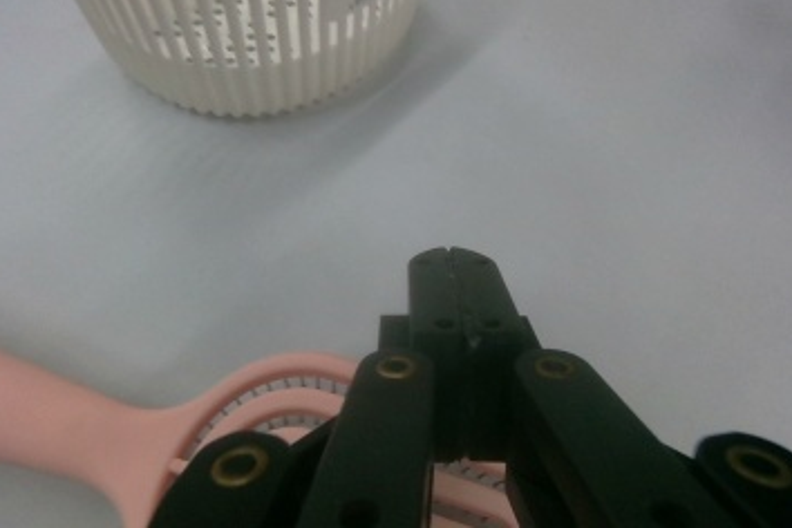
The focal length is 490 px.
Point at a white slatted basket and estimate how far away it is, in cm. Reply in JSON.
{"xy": [240, 52], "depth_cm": 17.0}
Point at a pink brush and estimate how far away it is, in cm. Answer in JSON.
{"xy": [10, 412], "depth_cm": 12.4}
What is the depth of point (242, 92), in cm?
18.7
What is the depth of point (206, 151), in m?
0.197
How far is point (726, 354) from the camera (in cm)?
18.2
